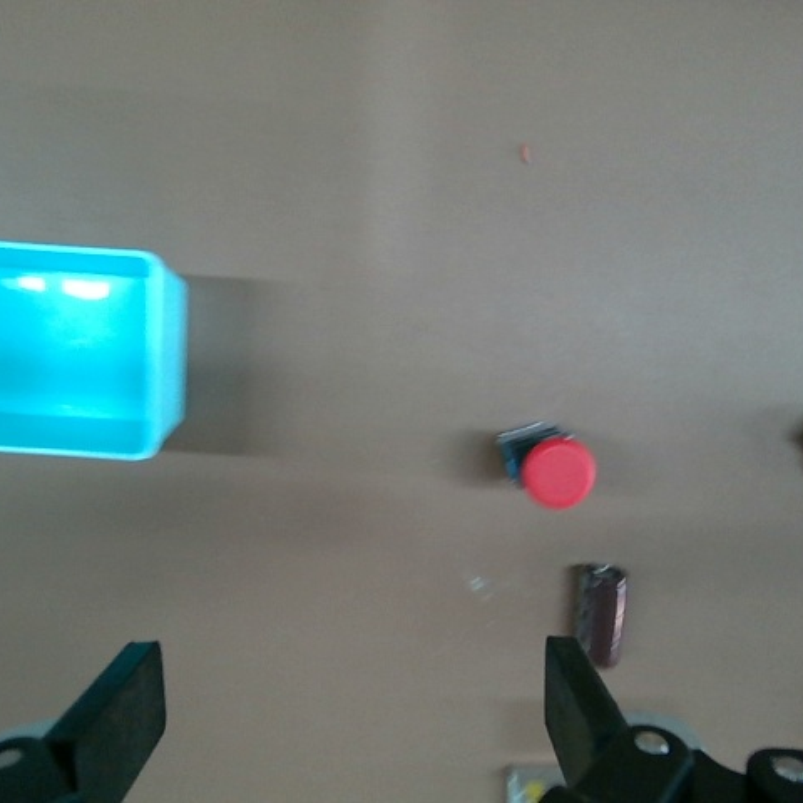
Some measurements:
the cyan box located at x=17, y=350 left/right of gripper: left
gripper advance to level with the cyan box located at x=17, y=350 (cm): 24.1
